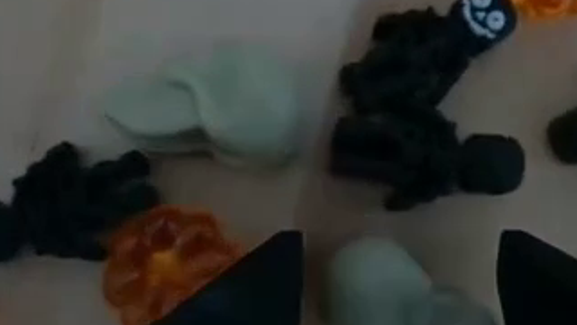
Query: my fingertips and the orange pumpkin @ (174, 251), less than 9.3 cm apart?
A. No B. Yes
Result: B
